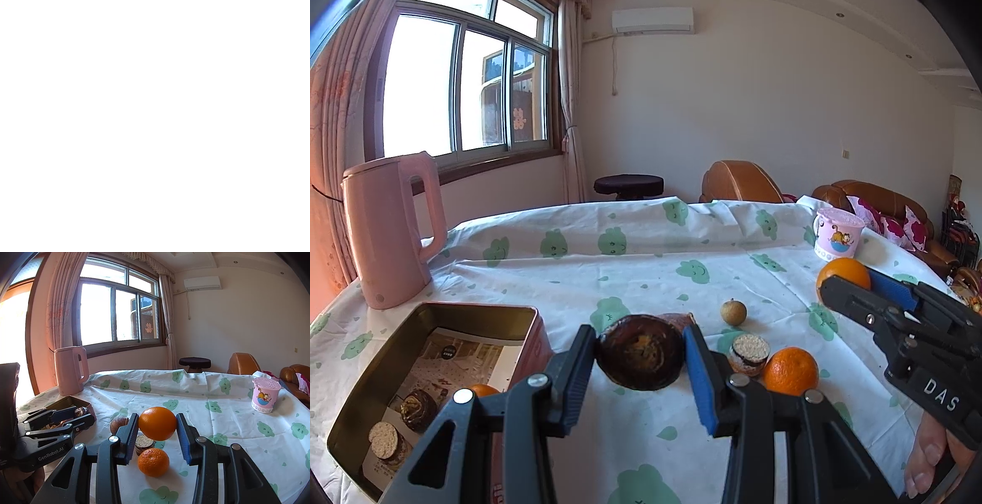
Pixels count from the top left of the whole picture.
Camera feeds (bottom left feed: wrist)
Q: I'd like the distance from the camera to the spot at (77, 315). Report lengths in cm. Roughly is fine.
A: 91
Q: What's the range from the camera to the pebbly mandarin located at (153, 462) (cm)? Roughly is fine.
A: 14
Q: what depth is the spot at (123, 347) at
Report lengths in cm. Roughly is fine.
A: 155
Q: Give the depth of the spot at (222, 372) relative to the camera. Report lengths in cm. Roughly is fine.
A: 219
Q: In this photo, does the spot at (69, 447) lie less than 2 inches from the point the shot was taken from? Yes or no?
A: No.
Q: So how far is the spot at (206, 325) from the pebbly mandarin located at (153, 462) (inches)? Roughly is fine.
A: 101
